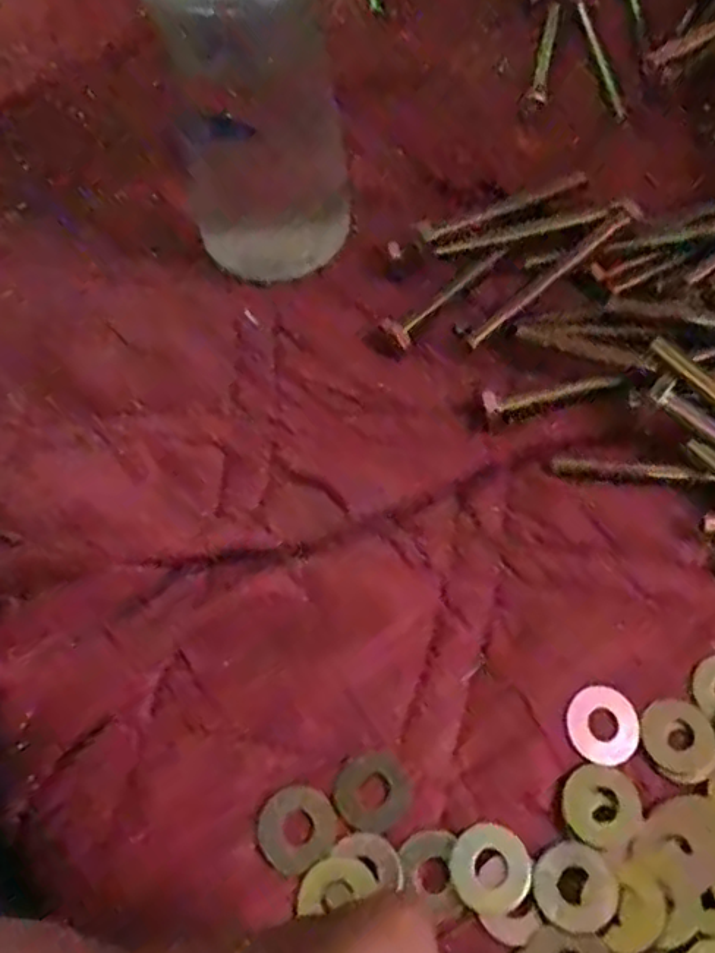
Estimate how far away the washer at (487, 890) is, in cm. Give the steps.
Endpoints: (489, 822), (489, 917)
Real size ≈ 2.9 cm
Size in pixels = 917 - 822 = 95 px
Focal length ≈ 820 px
Distance from the camera = focal length · real size / size in pixels = 820 · 2.9 / 95 = 25.0 cm
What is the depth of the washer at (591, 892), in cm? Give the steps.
Endpoints: (574, 840), (574, 933)
Real size ≈ 2.8 cm
Size in pixels = 933 - 840 = 93 px
Distance from the camera = focal length · real size / size in pixels = 820 · 2.8 / 93 = 24.7 cm
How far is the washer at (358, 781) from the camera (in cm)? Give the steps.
Endpoints: (373, 751), (373, 833)
Real size ≈ 2.7 cm
Size in pixels = 833 - 751 = 82 px
Distance from the camera = focal length · real size / size in pixels = 820 · 2.7 / 82 = 27.0 cm
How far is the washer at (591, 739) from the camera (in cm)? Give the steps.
Endpoints: (602, 685), (602, 766)
Real size ≈ 2.7 cm
Size in pixels = 766 - 685 = 81 px
Distance from the camera = focal length · real size / size in pixels = 820 · 2.7 / 81 = 27.3 cm
